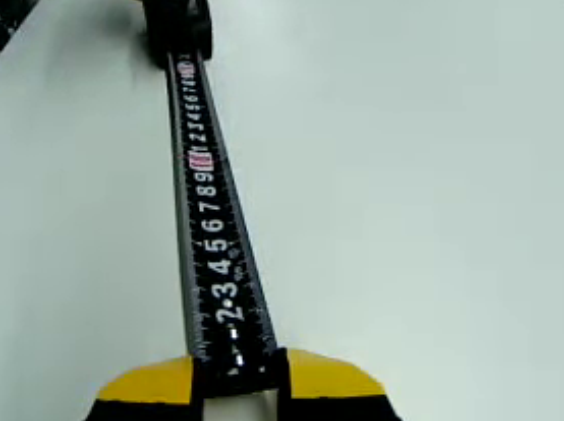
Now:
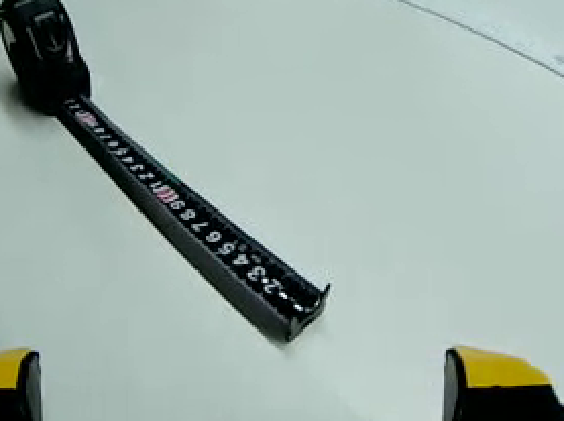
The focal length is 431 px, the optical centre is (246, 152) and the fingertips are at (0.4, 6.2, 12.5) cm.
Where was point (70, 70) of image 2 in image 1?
[190, 22]
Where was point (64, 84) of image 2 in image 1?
[182, 37]
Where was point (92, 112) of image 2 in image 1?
[197, 69]
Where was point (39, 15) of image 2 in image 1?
out of view
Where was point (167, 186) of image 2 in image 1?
[211, 154]
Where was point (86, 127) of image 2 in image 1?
[180, 83]
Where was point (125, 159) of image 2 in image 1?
[190, 115]
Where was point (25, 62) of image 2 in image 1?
[149, 5]
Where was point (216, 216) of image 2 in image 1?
[233, 205]
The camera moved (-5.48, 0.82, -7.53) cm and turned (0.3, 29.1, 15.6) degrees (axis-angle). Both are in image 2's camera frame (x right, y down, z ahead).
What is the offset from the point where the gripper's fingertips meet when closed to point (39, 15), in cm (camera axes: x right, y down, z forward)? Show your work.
Match in image 1: out of view, so can't triangulate
Estimated depth ≈ 27.1 cm
Right of the camera ≈ -14.8 cm
Down from the camera ≈ -9.8 cm
Offset = (right, down, depth) − fingertips = (-14.8, -9.8, 27.1) − (0.4, 6.2, 12.5) = (-15.2, -16.0, 14.6) cm
Would the fingertips close on that exact spot? no
